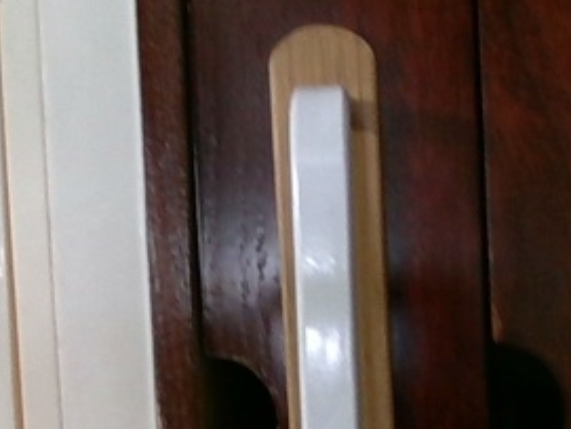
Operator: Tell me how far into the scene the white bar handle near (331, 390) sits, measured from the camera. In cm, please.
Robot: 19.7
Operator: How far back from the lens is the surface at (441, 390) (cm)?
Robot: 22.1
Operator: What is the distance between the white bar handle near (331, 390) and the surface at (186, 375), measured point to point (cm)?
Robot: 5.5
Operator: I'd like the distance from the camera to the surface at (293, 131). In cm, please.
Robot: 20.6
Operator: Let me know the depth of the surface at (329, 293). In cm, please.
Robot: 19.8
Operator: I want to know how far the surface at (298, 205) is from the camera. In cm, please.
Robot: 20.3
